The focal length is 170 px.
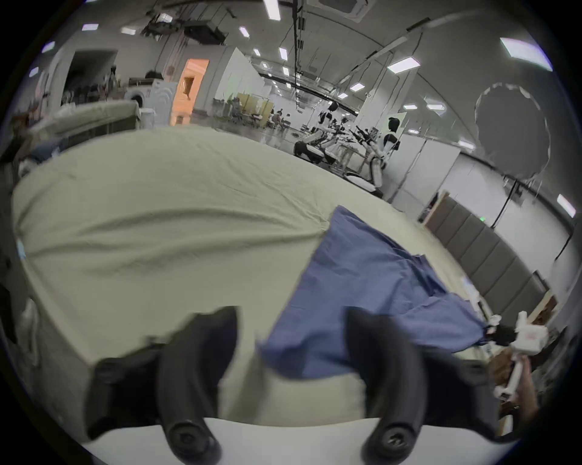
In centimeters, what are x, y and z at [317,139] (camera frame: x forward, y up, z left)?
(384.0, 233.6, -66.0)

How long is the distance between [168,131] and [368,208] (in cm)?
103.5

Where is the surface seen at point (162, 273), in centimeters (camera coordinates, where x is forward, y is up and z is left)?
(15.7, -4.5, 14.6)

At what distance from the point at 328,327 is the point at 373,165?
2853mm

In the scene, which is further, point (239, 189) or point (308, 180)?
point (308, 180)

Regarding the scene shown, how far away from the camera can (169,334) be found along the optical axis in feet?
0.377

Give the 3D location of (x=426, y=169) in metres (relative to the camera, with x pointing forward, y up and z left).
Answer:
(2.415, 1.191, -2.503)

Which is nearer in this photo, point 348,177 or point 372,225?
point 372,225

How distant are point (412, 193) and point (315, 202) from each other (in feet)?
10.538

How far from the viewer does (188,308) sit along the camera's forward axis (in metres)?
0.144

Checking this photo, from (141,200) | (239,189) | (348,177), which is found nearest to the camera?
(141,200)

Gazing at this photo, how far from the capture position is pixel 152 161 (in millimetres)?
329

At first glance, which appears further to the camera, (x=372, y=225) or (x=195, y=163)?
(x=372, y=225)

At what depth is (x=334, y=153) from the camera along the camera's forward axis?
491.6 centimetres

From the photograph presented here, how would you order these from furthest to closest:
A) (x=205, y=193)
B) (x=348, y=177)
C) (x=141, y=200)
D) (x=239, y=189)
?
(x=348, y=177) > (x=239, y=189) > (x=205, y=193) > (x=141, y=200)

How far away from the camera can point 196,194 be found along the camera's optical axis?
29.3 centimetres

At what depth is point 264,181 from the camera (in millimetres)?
475

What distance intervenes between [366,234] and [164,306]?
46.0cm

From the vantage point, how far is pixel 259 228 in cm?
28.9

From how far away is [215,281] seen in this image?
18.2 cm

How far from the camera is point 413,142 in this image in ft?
9.282

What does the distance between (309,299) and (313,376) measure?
3.79 inches

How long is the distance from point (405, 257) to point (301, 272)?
35.3 centimetres
